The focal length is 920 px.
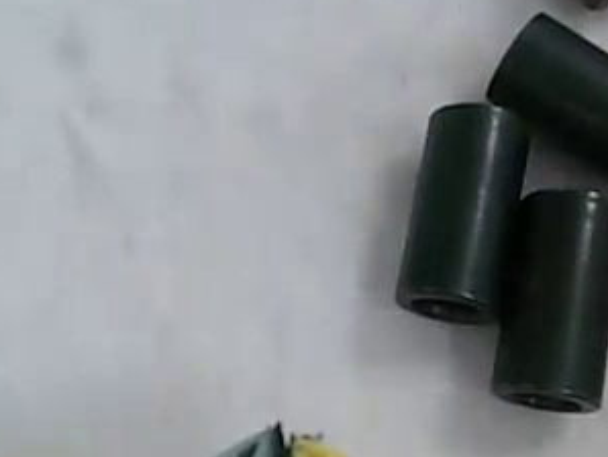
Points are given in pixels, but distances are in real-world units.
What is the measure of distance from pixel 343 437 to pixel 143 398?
39 mm

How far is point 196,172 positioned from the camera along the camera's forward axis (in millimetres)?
191

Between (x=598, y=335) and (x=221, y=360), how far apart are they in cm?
7.1

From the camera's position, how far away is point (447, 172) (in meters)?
0.171

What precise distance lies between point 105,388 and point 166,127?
0.056m

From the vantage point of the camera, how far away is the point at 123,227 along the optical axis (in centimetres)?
18.9

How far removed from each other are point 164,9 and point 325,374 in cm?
8.8

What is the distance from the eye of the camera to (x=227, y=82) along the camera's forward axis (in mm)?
197

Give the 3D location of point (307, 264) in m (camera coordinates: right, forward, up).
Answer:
(0.001, 0.181, -0.007)

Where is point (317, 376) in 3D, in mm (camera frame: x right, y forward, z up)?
(2, 174, -28)

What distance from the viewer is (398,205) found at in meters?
0.183

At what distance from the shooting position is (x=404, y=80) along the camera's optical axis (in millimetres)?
192

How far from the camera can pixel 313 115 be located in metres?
0.192

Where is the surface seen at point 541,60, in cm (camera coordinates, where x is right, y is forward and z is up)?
(4.5, 17.4, 3.1)

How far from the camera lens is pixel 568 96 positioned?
17.1cm

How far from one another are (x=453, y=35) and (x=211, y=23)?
52 mm

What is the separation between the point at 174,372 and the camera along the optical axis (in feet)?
0.582

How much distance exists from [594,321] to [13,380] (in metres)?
0.112
